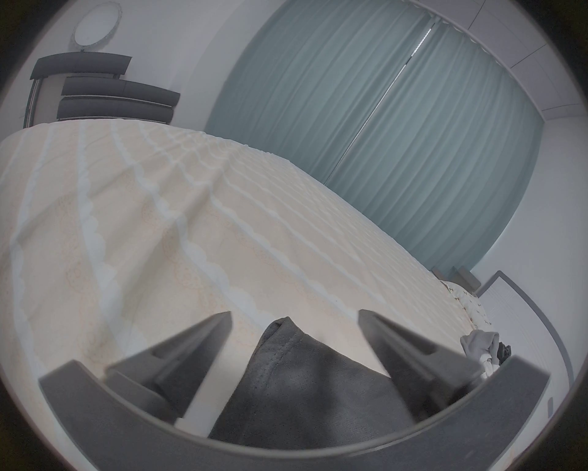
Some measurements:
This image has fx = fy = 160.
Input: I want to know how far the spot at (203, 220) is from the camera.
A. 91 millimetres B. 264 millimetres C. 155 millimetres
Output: C.
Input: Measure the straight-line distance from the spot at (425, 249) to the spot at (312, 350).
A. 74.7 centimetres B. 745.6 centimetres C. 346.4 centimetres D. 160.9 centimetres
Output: D.
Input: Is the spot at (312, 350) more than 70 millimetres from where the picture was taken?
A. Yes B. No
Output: A.
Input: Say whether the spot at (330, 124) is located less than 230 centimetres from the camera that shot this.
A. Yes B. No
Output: A.
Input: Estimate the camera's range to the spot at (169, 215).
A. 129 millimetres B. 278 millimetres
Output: A.
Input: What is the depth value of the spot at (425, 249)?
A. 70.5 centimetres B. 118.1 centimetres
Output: B.
